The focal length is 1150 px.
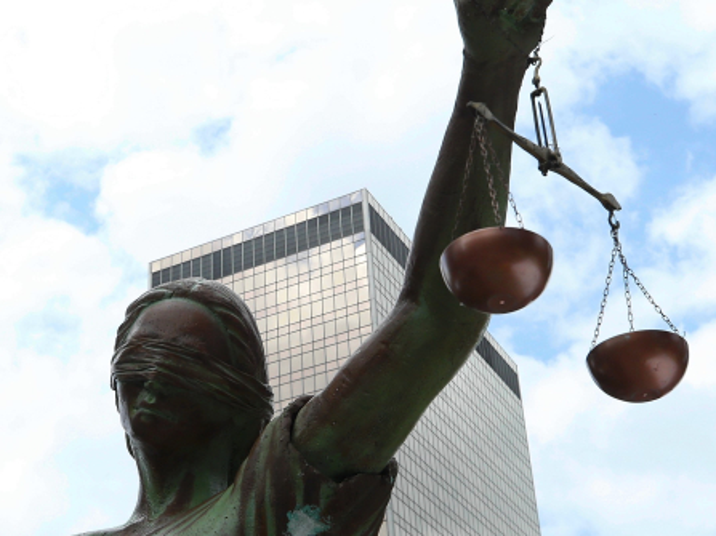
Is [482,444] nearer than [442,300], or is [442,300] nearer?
[442,300]

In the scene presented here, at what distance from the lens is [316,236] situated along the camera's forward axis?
231 feet

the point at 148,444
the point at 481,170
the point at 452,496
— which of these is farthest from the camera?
the point at 452,496

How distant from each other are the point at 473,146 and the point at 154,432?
1.38m

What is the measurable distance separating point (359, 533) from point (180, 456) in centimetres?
73

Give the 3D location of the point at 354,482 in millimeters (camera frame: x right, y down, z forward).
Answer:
(-9, 596, 3199)

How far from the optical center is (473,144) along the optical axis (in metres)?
2.98

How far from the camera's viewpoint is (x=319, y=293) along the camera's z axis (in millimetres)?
67961

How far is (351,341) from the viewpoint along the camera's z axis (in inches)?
2580

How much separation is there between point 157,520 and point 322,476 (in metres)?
0.75

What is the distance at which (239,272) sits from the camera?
71.4 metres

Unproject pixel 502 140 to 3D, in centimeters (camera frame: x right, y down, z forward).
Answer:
(37, -33, 298)

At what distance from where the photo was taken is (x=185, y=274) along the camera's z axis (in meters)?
73.1

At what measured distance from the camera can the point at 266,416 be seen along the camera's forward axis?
3779 millimetres

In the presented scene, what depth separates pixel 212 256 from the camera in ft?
239

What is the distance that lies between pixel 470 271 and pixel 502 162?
340 millimetres

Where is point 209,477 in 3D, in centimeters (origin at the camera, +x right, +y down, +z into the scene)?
(-47, 67, 367)

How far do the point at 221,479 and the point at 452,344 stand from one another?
0.98m

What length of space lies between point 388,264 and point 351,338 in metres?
6.99

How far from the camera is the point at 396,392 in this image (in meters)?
3.15

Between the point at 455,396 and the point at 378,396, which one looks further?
the point at 455,396

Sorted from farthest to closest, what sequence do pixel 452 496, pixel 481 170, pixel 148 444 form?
pixel 452 496 → pixel 148 444 → pixel 481 170
